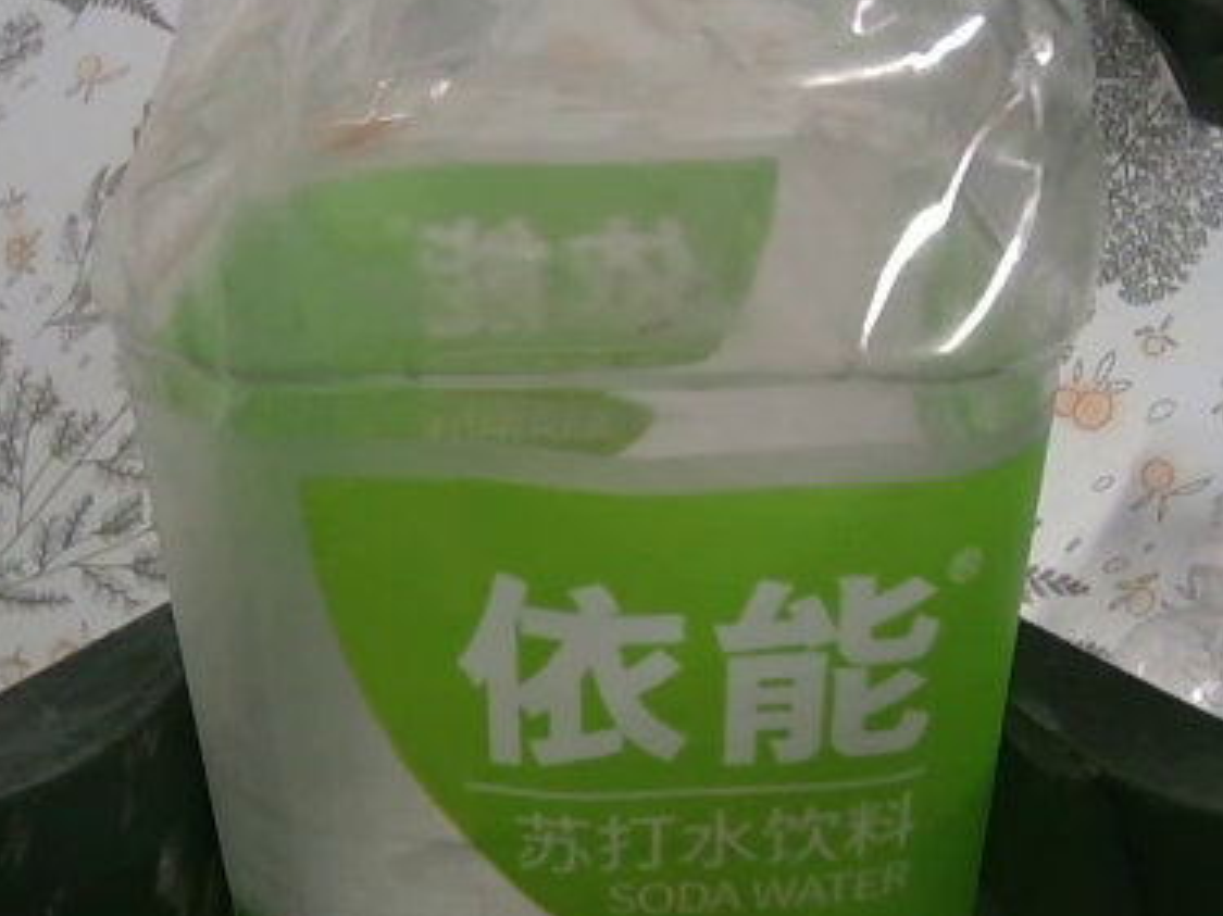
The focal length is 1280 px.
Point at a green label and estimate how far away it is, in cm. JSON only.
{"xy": [706, 715], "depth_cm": 6.8}
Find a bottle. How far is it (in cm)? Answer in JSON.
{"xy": [604, 242], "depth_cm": 6.4}
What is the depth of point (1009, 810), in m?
0.079
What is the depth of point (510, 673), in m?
0.068
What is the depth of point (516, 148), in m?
0.067
